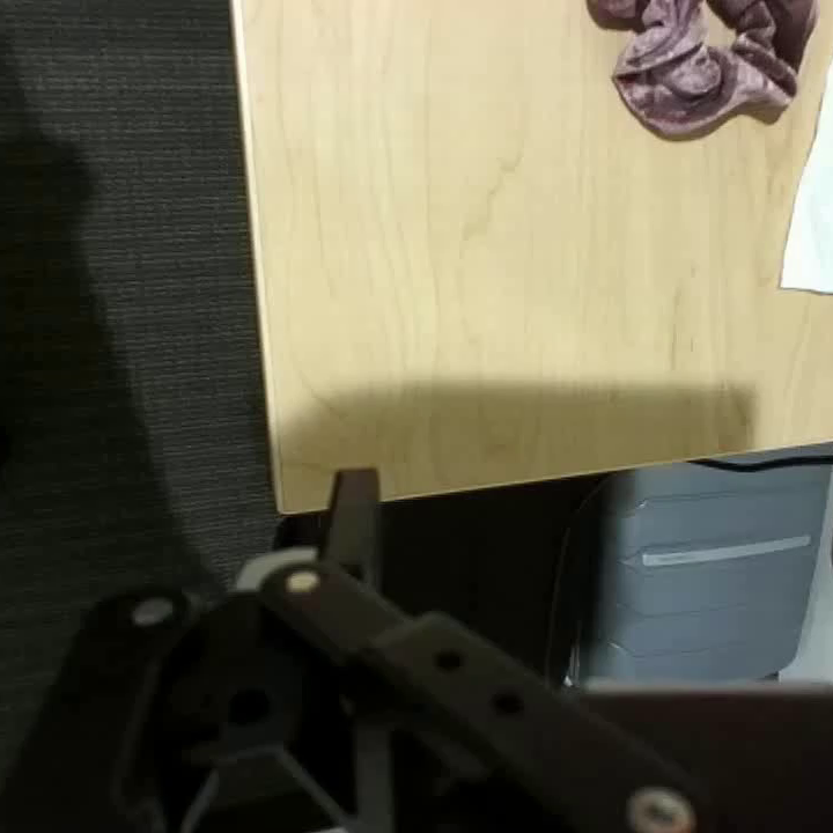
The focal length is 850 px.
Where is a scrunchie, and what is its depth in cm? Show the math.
Location: (684, 79)
Opposite edges: (614, 68), (797, 68)
Apparent size = 797 - 614 = 183 px
True size: about 7.6 cm
Distance from the camera = focal length * true size / apparent size = 850 * 7.6 / 183 = 35.3 cm
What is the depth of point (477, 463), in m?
0.372
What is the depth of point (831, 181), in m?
0.385
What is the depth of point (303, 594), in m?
0.112
